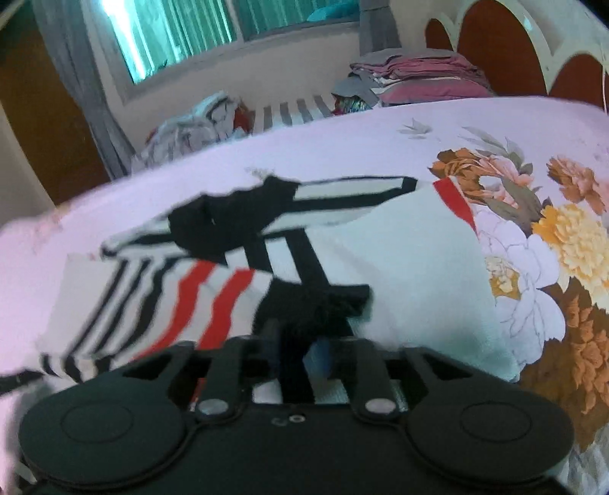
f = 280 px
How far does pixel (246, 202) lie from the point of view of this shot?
Pixel (246, 202) sits about 30.2 centimetres away.
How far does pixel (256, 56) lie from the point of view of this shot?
Pixel (256, 56) sits about 133.0 centimetres away.
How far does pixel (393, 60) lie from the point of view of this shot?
Pixel (393, 60) sits about 75.2 centimetres away.
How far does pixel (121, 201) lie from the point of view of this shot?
Pixel (121, 201) sits about 41.3 centimetres away.
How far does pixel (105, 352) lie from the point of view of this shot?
Pixel (105, 352) sits about 19.8 centimetres away.
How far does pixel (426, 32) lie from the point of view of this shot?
Pixel (426, 32) sits about 114.2 centimetres away.
